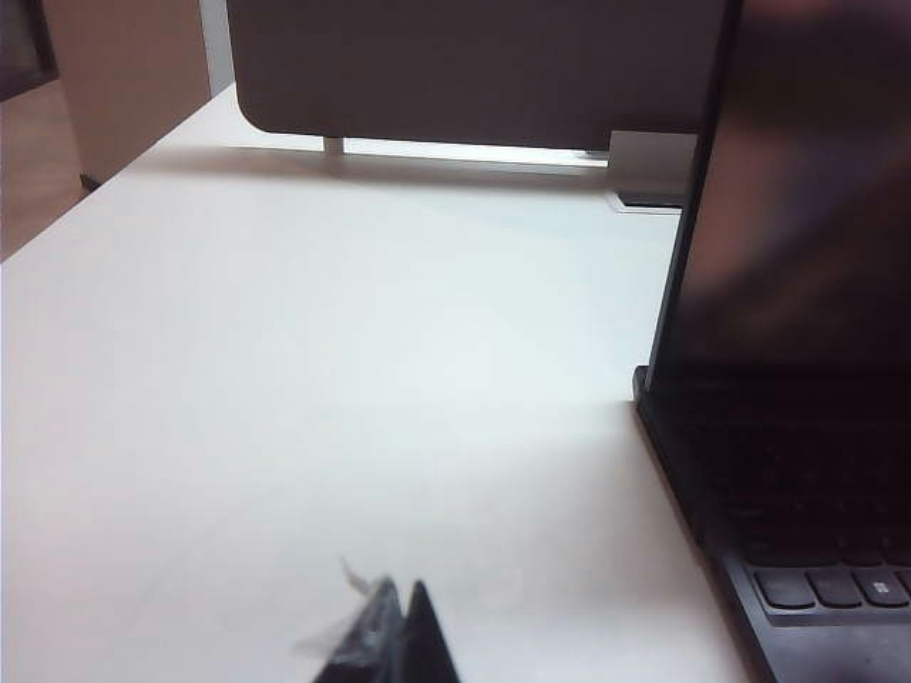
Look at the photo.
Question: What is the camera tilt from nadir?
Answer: 58°

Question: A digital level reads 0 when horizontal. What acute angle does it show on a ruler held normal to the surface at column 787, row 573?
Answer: 88°

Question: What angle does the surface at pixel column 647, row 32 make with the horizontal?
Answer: 86°

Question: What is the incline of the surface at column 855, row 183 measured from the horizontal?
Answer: 85°

